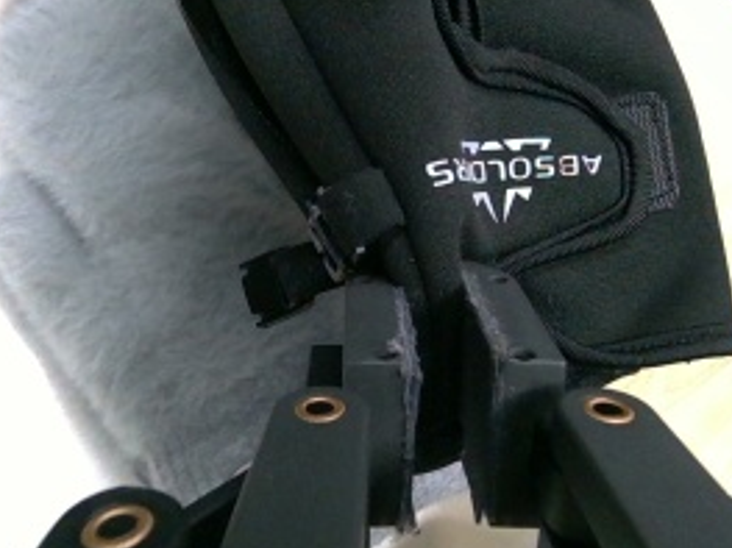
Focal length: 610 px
Which is the more faraway one, pixel (382, 140) or pixel (583, 349)?
Answer: pixel (583, 349)
What's the camera's distance to pixel (15, 187)?
Answer: roughly 197 millimetres
What's the 3D distance pixel (332, 31) to pixel (597, 223)?
Answer: roughly 56 millimetres
Work out how far pixel (332, 31) is from the camera's viewpoint.
Answer: roughly 92 millimetres
What's the as-the-crow-flies distance from pixel (382, 140) to pixel (580, 151)?
Answer: roughly 39 millimetres
How distant is pixel (583, 349) from pixel (15, 187)?
Answer: roughly 181 millimetres
How far does pixel (580, 151) lie from the point of view of this shot?
Answer: roughly 106 millimetres
